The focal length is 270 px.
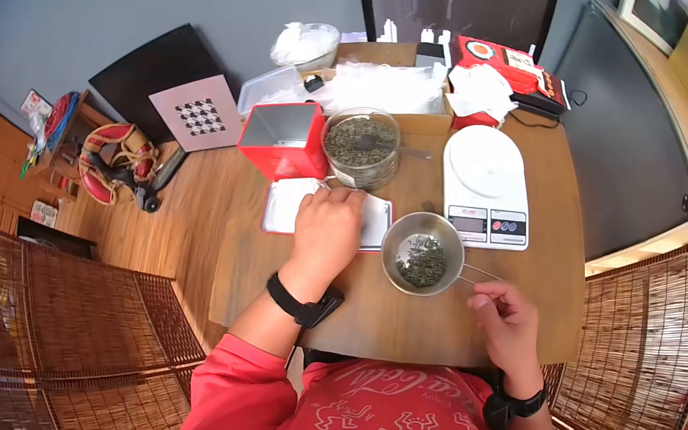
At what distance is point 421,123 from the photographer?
0.445m

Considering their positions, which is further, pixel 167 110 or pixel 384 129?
pixel 167 110

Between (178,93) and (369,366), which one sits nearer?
(369,366)

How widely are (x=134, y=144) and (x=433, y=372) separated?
6.687 ft

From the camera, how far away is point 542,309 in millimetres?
338

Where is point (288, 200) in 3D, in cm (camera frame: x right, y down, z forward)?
(-9.4, -2.5, 45.9)

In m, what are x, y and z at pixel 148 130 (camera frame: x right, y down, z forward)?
(-1.328, -0.598, 1.450)

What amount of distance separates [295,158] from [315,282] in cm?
20.7

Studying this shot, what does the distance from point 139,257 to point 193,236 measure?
46.1 centimetres

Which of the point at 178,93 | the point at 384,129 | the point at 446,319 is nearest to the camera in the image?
the point at 446,319

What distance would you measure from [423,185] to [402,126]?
111 mm

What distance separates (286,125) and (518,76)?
464 millimetres

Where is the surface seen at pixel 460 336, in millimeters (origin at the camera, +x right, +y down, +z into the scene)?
(184, 188, 369)

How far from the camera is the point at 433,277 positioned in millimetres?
384

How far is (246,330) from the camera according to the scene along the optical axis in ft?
1.021

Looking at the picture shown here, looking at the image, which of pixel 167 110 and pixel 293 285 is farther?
pixel 167 110

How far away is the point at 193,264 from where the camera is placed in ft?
4.189

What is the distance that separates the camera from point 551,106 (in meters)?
0.428

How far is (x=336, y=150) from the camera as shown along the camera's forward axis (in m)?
0.417

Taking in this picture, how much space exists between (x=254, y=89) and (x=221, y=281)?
40.7 centimetres

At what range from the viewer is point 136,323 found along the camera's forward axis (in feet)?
2.585

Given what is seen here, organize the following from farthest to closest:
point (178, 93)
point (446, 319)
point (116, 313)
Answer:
1. point (178, 93)
2. point (116, 313)
3. point (446, 319)

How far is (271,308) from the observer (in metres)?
0.313
